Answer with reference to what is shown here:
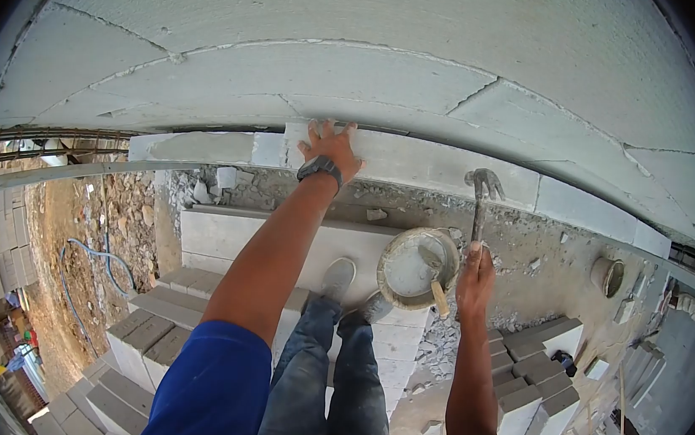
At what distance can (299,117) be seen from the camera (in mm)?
610

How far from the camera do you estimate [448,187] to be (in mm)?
507

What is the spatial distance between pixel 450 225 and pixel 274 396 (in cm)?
101.0

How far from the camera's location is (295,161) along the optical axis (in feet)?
1.703

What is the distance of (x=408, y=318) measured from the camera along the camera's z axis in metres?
1.048

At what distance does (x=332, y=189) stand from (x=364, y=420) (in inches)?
22.82

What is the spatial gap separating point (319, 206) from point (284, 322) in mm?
705

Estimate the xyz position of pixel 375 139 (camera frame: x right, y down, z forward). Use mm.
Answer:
(57, -158, 507)

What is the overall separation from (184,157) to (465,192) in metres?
0.843

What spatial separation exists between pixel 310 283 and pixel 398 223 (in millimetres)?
485

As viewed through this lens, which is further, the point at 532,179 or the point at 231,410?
the point at 532,179

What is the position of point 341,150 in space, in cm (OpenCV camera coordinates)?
(-1.0, -11.1, 41.8)

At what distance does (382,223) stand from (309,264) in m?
0.386

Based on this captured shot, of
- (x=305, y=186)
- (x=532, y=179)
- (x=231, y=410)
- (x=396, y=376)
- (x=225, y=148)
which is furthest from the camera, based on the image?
(x=396, y=376)

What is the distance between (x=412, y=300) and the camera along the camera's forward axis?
33.36 inches

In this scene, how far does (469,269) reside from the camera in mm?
386

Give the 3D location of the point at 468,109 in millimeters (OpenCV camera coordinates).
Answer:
(182, -165, 338)

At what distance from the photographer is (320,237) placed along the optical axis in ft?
3.498

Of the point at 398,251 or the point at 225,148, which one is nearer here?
the point at 225,148

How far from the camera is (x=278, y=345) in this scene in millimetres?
873

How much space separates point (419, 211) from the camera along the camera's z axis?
1.168 m

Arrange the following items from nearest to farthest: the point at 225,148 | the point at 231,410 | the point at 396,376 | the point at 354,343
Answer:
the point at 231,410 → the point at 225,148 → the point at 354,343 → the point at 396,376

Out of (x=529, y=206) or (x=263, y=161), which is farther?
(x=263, y=161)
